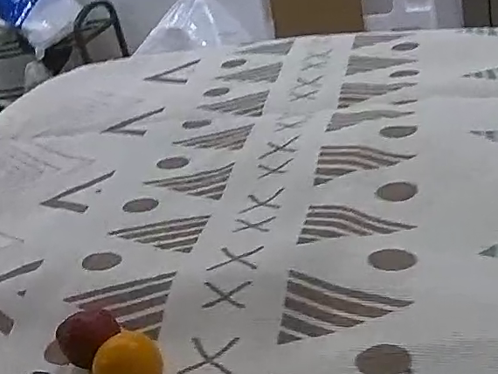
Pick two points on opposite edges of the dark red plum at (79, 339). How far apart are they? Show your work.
Physical size: about 2.4 cm
Endpoints: (65, 358), (105, 308)
Size in pixels = sqrt((105 - 65)^2 + (358 - 308)^2) = 64 px
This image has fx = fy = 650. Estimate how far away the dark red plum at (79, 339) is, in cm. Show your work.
Depth = focal length * physical size / size in pixels = 650 * 2.4 / 64 = 24.4 cm
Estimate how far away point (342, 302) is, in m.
0.232
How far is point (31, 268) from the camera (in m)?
0.293
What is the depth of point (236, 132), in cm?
36.8
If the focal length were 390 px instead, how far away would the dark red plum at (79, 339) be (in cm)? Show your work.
Depth = focal length * physical size / size in pixels = 390 * 2.4 / 64 = 14.6 cm
